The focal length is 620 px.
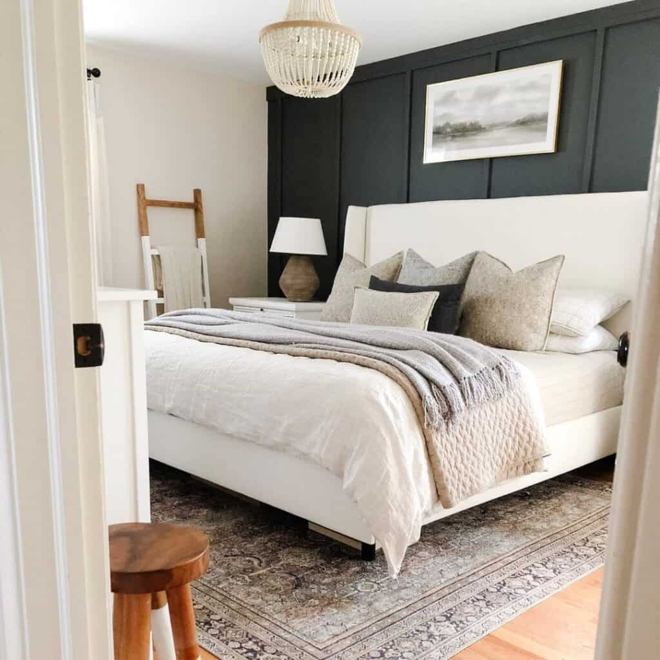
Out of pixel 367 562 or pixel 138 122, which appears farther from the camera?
pixel 138 122

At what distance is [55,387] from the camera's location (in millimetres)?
806

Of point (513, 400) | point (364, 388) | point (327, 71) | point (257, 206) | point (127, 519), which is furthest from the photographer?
point (257, 206)

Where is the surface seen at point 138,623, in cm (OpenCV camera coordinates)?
(-34, 52, 110)

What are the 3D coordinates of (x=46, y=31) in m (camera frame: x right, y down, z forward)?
(-0.35, -0.37, 0.76)

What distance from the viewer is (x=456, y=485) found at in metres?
2.02

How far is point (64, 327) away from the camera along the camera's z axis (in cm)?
81

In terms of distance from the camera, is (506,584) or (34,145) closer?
(34,145)

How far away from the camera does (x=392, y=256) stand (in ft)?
12.4

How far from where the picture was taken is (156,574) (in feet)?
3.51

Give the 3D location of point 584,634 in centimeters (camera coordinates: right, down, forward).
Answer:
(70, 84, 171)

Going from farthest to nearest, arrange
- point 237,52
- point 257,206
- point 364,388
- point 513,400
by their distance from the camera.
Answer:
point 257,206, point 237,52, point 513,400, point 364,388

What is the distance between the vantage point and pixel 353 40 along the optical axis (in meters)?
2.71

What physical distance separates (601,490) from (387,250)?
82.8 inches

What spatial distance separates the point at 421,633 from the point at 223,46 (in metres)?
3.81

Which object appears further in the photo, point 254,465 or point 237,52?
point 237,52

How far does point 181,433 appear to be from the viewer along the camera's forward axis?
8.36ft

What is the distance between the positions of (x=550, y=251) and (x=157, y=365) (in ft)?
7.25

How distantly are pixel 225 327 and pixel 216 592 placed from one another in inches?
48.5

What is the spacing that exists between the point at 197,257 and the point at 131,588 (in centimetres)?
392

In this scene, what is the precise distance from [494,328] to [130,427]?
6.79 ft

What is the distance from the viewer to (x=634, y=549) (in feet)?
1.48

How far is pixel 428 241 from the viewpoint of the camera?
4.01 metres
